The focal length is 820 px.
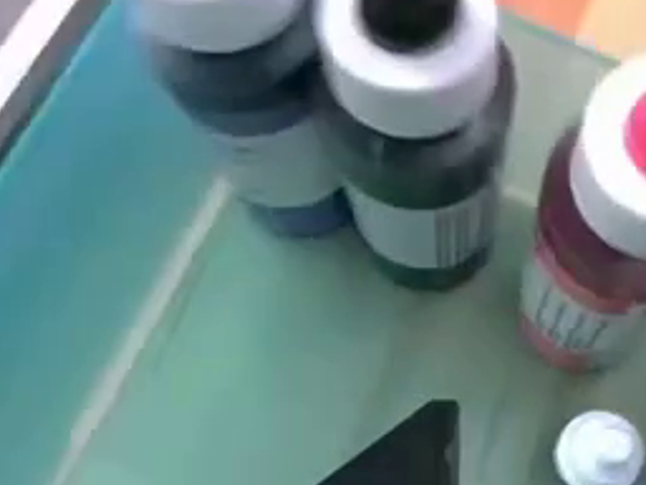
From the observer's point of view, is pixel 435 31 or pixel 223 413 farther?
pixel 223 413

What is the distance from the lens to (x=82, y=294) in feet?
0.73

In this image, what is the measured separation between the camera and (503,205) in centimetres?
21.2

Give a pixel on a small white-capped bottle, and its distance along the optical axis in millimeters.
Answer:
[596, 453], 151 millimeters

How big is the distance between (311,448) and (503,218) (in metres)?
0.08

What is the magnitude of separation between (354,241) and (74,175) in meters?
0.07

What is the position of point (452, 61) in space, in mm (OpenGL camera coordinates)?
(19, 26, -120)

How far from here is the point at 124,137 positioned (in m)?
0.24

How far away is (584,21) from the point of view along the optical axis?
0.23 m

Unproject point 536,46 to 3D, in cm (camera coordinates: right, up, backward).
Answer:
(6.0, 5.6, -23.0)

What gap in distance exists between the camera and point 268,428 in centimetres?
20.4

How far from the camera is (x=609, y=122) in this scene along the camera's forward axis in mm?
111

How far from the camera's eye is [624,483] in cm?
15.3

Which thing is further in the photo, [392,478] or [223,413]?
[223,413]

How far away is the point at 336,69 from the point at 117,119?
12.5 centimetres

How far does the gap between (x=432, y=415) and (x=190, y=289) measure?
12.8 cm

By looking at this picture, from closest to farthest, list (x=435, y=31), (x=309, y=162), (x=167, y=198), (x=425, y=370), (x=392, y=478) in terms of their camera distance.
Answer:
1. (x=392, y=478)
2. (x=435, y=31)
3. (x=309, y=162)
4. (x=425, y=370)
5. (x=167, y=198)

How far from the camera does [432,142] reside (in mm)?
134
